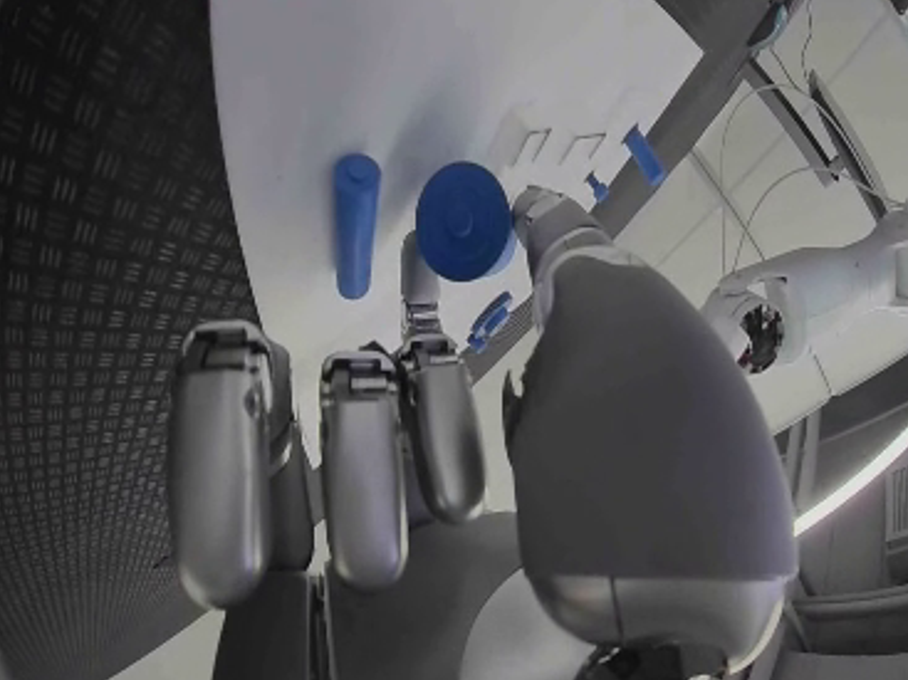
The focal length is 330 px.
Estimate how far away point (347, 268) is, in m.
0.111
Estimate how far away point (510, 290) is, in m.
0.412
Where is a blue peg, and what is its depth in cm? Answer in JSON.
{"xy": [357, 221], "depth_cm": 9.5}
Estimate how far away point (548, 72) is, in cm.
13.5
